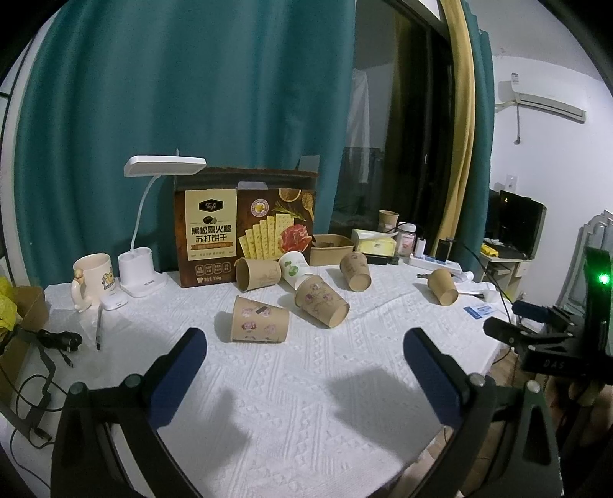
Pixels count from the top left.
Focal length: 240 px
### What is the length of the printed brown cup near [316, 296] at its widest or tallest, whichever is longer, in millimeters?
My estimate is 100 mm.

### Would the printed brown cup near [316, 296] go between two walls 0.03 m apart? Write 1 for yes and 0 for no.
0

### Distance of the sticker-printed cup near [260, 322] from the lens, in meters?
0.332 m or so.

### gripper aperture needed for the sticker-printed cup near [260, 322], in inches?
2.3 in, roughly.

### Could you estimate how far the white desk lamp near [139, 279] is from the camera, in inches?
17.0 in, roughly.

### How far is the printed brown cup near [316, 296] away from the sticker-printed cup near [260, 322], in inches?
Looks like 4.8 in.

